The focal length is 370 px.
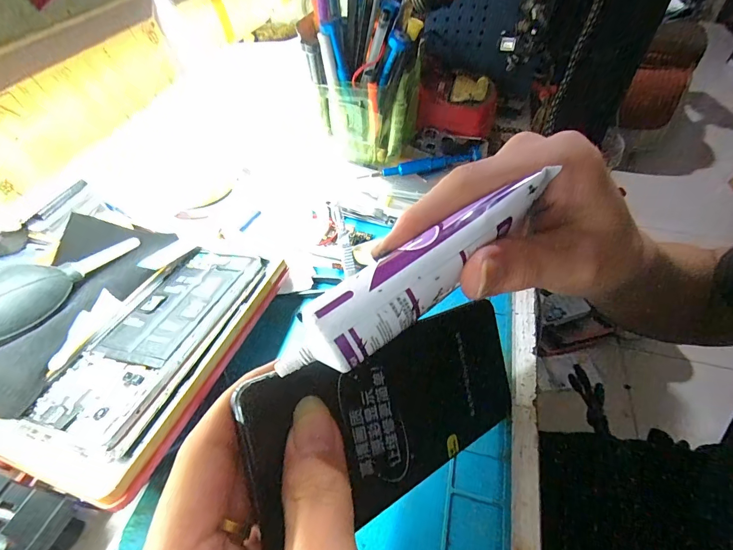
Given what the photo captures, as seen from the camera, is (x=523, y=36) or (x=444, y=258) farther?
(x=523, y=36)

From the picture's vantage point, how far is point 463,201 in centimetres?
14.7

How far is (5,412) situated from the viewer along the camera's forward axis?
199 mm

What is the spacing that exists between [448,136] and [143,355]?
336 millimetres

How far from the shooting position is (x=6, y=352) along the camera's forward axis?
214mm

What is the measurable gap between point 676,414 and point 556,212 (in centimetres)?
122.8

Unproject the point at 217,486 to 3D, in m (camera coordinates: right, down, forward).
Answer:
(-0.047, 0.067, 0.116)

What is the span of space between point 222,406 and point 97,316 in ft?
0.580

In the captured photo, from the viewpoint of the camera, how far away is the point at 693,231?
179.5 centimetres

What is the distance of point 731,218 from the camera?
1754 mm

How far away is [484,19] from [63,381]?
1.595 ft

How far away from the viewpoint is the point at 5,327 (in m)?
0.225

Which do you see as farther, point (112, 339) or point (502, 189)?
point (112, 339)

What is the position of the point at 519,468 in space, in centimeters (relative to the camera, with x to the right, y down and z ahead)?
(8.9, 11.2, 21.3)

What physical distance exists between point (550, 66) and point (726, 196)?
6.729ft

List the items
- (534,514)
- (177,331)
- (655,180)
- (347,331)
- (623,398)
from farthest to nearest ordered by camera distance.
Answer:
(655,180), (623,398), (177,331), (534,514), (347,331)

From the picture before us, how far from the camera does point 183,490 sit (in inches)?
4.34

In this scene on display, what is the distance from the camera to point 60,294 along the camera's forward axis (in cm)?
25.6

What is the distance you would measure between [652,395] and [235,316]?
1241 mm

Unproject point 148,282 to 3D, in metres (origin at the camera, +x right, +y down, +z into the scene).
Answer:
(-0.166, 0.006, 0.280)

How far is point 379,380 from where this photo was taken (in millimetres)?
166

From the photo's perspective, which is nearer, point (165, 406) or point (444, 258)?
point (444, 258)

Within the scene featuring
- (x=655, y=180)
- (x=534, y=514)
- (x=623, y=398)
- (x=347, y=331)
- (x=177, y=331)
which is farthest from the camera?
(x=655, y=180)
